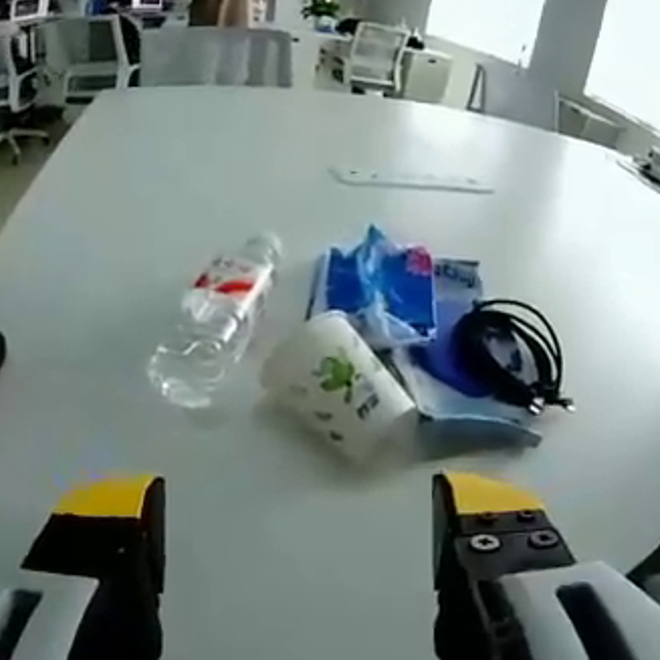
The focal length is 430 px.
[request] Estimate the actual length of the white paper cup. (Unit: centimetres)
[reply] 8.3
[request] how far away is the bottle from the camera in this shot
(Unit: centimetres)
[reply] 28.0
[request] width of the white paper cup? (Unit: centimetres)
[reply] 5.8
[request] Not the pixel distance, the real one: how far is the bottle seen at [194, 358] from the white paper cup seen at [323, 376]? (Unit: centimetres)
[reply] 9.2
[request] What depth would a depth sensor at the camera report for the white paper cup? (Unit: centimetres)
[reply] 24.5
